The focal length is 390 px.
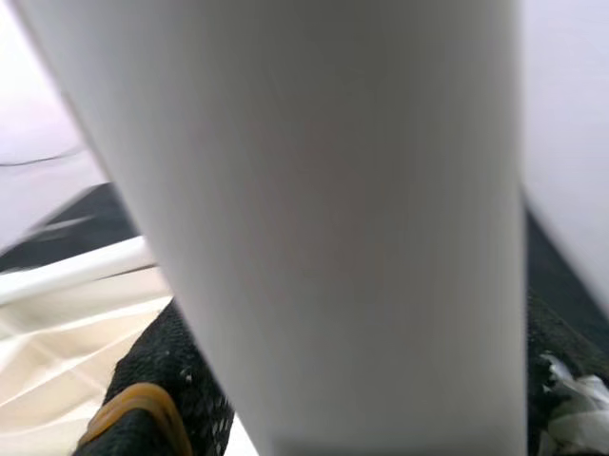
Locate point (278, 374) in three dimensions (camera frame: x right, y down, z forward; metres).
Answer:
(-0.005, 0.025, 0.063)

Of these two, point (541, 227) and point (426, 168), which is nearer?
point (426, 168)

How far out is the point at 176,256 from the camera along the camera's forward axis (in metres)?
0.061

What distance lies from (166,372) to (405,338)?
40 millimetres

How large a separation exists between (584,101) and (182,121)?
32.1 cm

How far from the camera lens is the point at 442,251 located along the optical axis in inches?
2.15

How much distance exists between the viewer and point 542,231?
35.1 centimetres

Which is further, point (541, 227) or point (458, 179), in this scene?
point (541, 227)

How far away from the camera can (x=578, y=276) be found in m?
0.299

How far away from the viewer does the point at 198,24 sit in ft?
0.145

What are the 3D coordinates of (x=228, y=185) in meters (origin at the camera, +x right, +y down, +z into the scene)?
(-0.010, -0.005, 0.052)

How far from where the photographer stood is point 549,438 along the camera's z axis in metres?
0.064

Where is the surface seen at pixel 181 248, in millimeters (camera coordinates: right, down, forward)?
(-19, 4, 60)

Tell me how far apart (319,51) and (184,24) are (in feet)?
0.053

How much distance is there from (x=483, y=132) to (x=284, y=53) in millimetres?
28

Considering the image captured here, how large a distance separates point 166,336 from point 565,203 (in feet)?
1.142

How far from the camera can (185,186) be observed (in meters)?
0.053

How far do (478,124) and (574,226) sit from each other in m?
0.328

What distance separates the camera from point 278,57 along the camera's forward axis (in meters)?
0.043

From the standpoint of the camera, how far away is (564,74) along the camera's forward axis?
29.5 cm

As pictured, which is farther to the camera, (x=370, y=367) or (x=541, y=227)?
(x=541, y=227)
